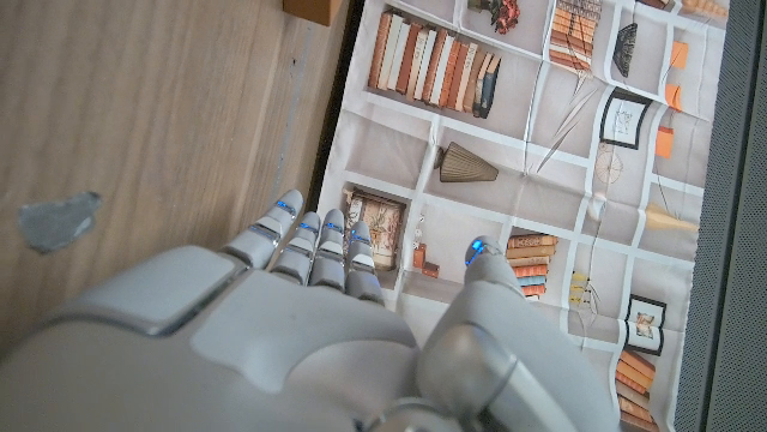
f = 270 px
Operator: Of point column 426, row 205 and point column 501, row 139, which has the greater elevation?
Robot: point column 501, row 139
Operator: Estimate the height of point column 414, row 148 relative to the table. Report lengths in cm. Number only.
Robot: 18.2
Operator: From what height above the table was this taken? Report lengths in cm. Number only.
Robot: 8.7
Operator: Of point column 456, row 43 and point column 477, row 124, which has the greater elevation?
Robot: point column 477, row 124
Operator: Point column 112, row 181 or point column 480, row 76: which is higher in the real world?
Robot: point column 480, row 76
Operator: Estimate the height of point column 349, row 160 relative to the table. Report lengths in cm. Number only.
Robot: 6.2
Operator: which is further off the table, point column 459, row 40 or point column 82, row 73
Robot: point column 459, row 40
